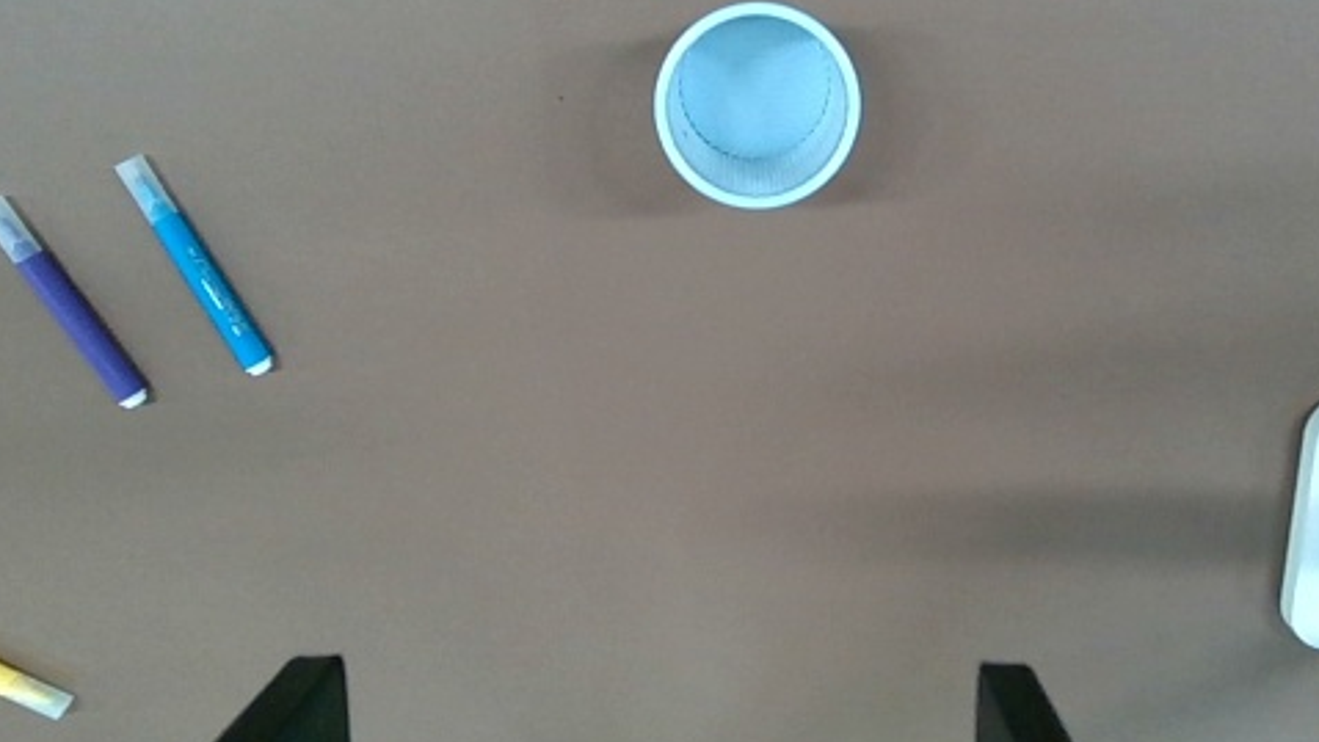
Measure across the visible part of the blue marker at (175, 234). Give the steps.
Physical span: about 13.1 cm
Endpoints: (129, 161), (263, 370)
Span in pixels = sqrt((263 - 129)^2 + (370 - 161)^2) = 248 px
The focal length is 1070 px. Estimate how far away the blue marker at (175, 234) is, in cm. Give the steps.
Depth = focal length * physical span / span in pixels = 1070 * 13.1 / 248 = 56.5 cm
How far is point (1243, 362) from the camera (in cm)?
61.1
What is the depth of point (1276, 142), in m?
0.573
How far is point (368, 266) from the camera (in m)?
0.588
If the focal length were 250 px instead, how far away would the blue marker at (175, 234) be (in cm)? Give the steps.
Depth = focal length * physical span / span in pixels = 250 * 13.1 / 248 = 13.2 cm
